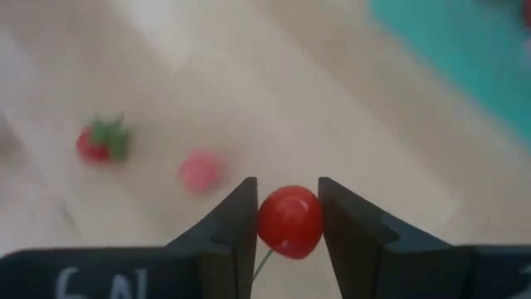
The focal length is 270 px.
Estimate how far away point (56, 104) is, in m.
0.239
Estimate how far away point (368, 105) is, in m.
0.218
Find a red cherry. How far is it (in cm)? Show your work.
Location: (290, 212)
Edges: (290, 186), (290, 257)
Apparent span = 257 - 186 = 71 px
Real span ≈ 2.6 cm
Depth = focal length · real span / apparent span = 270 · 2.6 / 71 = 9.9 cm
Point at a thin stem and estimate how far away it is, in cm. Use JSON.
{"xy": [260, 267], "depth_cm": 19.8}
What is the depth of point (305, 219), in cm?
9.2
